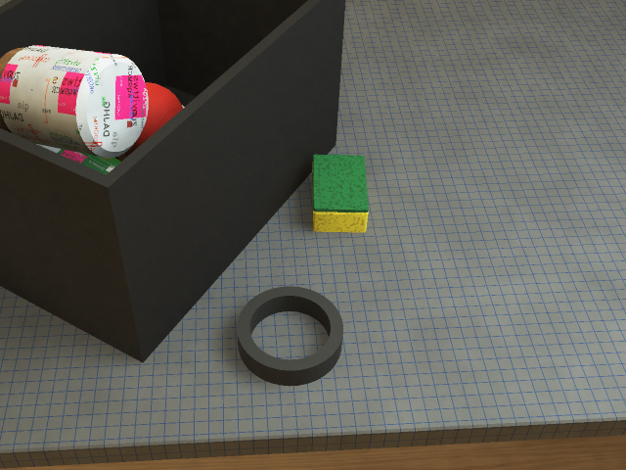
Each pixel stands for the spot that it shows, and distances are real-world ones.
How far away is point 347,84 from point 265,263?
0.342 meters

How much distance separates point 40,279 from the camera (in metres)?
0.747

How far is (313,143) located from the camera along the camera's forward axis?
0.916 meters

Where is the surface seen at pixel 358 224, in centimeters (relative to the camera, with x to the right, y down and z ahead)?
(4.9, -1.1, 86.6)

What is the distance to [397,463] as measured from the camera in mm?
1433

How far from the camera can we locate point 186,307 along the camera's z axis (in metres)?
0.783

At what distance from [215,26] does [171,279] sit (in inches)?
14.10

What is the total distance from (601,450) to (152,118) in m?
1.095

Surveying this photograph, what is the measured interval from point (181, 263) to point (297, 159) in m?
0.217

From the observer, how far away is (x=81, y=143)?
653 mm

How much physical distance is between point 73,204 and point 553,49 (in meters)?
0.777

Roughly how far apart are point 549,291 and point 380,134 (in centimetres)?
29.6

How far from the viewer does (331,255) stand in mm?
852

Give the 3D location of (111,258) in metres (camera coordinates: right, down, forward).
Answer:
(-0.165, 0.020, 0.653)

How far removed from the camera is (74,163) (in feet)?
1.995

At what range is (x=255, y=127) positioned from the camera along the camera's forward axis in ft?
2.527

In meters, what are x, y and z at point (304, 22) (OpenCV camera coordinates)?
(-0.008, -0.206, 0.778)

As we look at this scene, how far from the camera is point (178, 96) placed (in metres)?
1.039
